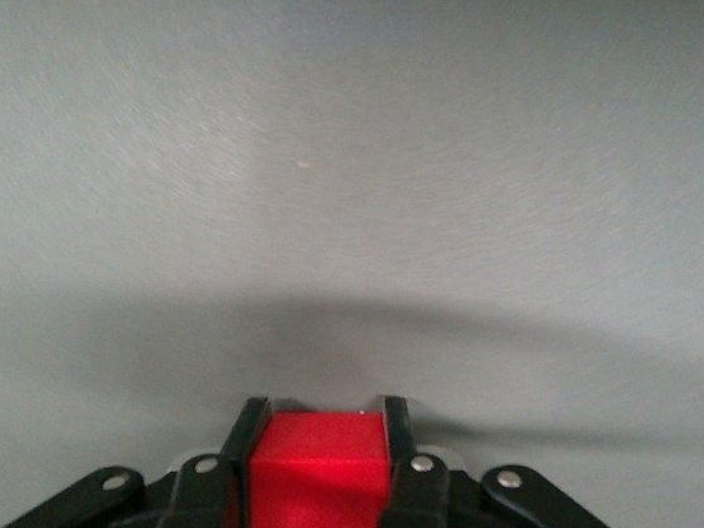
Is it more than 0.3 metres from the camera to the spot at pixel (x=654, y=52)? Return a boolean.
False
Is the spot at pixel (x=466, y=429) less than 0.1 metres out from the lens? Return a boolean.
False
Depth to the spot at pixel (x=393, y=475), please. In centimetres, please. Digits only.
11.7
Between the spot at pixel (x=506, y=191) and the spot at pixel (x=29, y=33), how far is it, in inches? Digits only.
6.9
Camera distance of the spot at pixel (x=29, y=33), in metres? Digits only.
0.173
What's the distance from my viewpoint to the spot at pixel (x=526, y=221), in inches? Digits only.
6.0
